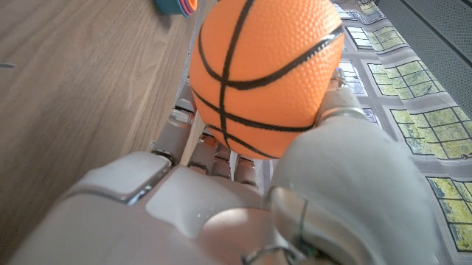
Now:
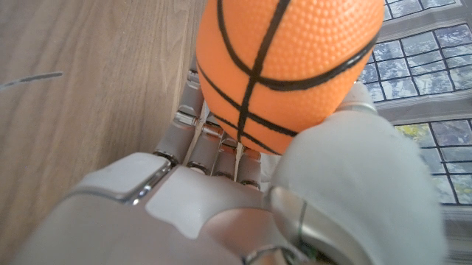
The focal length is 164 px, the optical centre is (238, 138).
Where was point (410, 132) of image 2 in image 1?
hidden
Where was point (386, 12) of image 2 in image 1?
hidden
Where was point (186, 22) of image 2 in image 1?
[163, 52]
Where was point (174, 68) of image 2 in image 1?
[142, 88]
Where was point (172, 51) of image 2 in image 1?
[143, 73]
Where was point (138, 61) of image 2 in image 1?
[106, 74]
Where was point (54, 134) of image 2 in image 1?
out of view
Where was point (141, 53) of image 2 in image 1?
[111, 68]
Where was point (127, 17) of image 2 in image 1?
[105, 33]
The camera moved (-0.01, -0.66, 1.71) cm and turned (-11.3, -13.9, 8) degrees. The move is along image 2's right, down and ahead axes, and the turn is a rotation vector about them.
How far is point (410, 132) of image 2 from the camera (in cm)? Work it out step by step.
Match in image 1: hidden, so can't triangulate
Estimated depth ≈ 38.4 cm
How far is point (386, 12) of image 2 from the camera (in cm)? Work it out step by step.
Match in image 1: hidden, so can't triangulate
Estimated depth ≈ 47.9 cm
